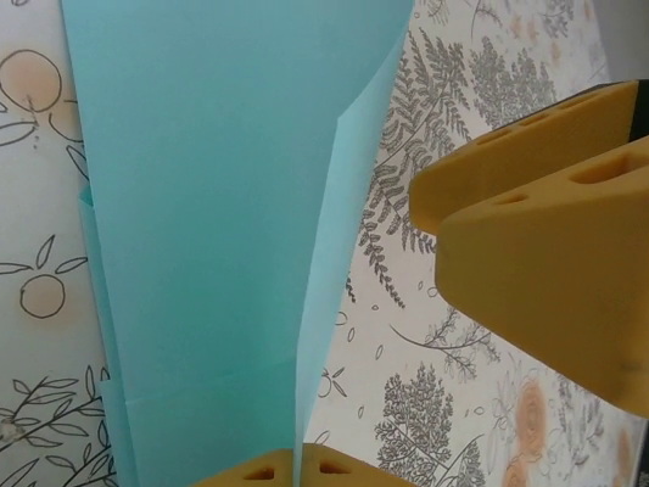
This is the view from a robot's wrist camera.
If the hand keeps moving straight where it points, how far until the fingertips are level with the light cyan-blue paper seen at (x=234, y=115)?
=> About 2.5 inches.
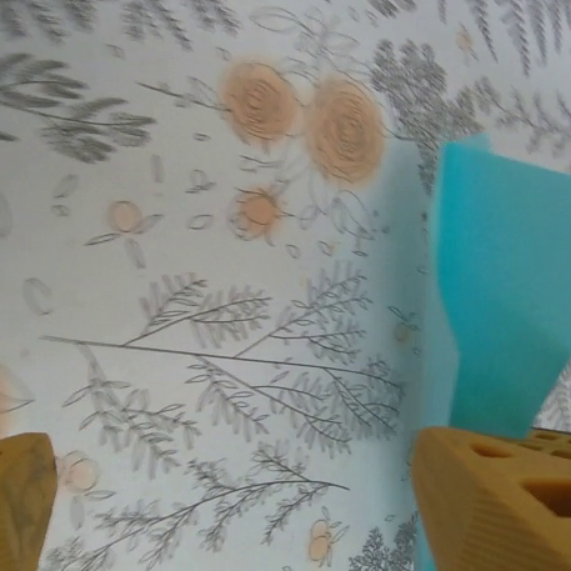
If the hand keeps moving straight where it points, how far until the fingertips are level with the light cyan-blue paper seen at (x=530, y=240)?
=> About 4.2 inches.
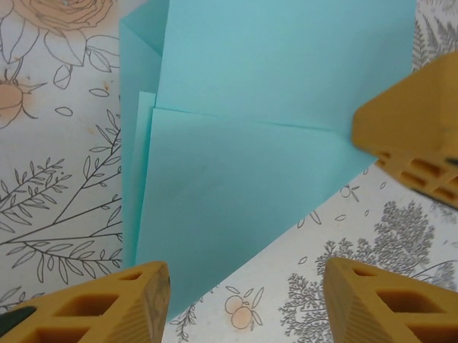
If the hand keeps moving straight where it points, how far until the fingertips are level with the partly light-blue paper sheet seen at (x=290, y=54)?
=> About 2.0 inches.
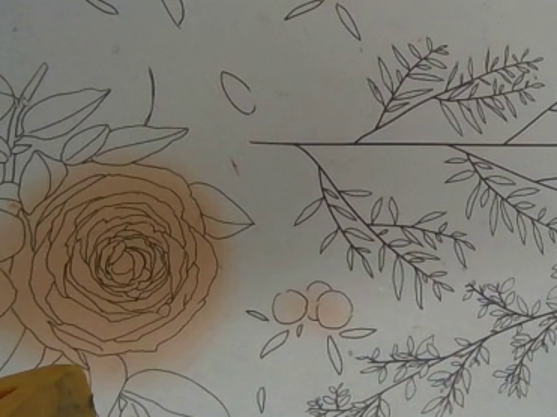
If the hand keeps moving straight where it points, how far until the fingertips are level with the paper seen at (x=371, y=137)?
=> About 2.4 inches.
